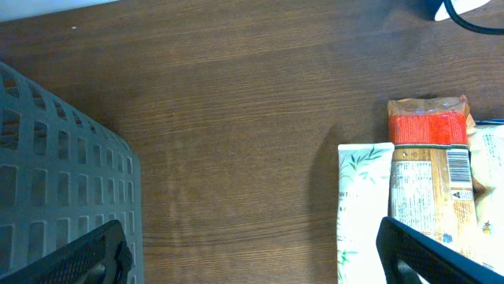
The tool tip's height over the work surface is 10.2 inches.
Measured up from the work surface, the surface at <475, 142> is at 1.4 inches.
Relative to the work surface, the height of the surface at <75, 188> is 6.0 inches.
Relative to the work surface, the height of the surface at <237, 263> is 0.0 inches.
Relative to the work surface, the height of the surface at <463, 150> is 1.6 inches.
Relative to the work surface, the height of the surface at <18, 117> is 8.3 inches.
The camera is 14.2 inches above the work surface.
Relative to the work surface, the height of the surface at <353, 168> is 1.7 inches.
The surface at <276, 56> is 0.0 inches above the work surface.
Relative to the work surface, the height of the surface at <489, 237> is 1.4 inches.
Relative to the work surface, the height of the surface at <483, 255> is 1.4 inches.
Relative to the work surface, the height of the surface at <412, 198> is 1.3 inches.
